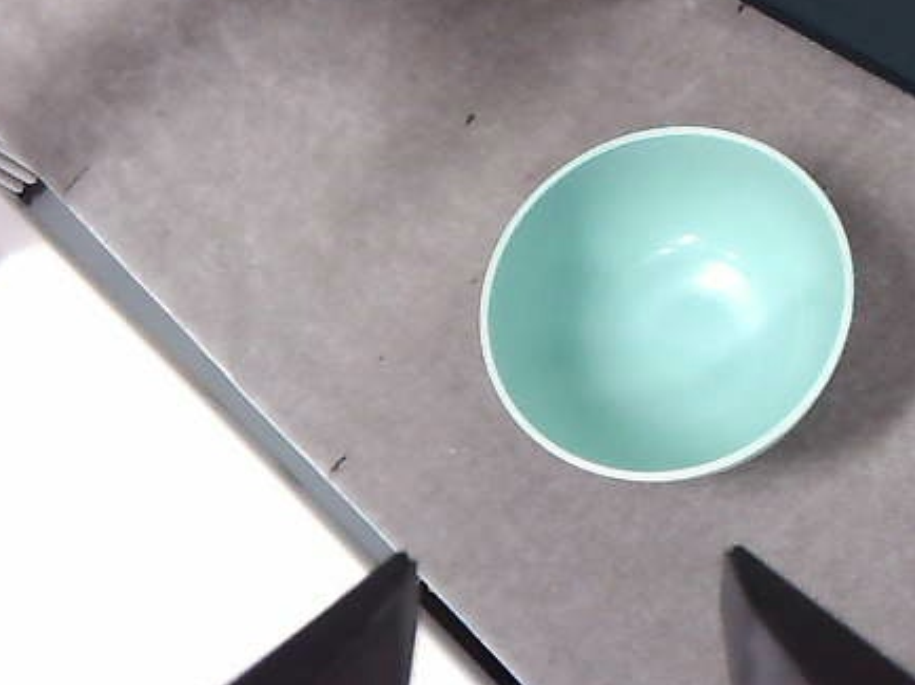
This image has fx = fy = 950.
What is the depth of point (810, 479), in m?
0.322
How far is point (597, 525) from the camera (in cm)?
34.0
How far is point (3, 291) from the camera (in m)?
0.468
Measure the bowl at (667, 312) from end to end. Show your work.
Physical size ≈ 12.3 cm
Endpoints: (481, 303), (850, 303)
Size in pixels = 850 - 481 = 369 px
